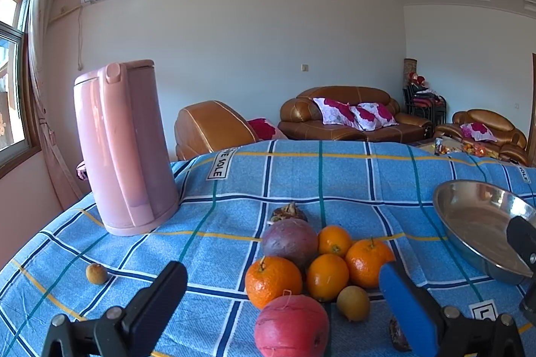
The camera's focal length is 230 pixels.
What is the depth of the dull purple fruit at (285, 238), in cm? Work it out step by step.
Real size ≈ 5.2 cm
Endpoints: (265, 230), (318, 252)
Size in pixels = sqrt((318 - 265)^2 + (252 - 230)^2) = 57 px
Depth = focal length * real size / size in pixels = 230 * 5.2 / 57 = 21.0 cm
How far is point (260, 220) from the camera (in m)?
0.30
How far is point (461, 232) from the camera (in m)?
0.24
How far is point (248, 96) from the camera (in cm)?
237.5
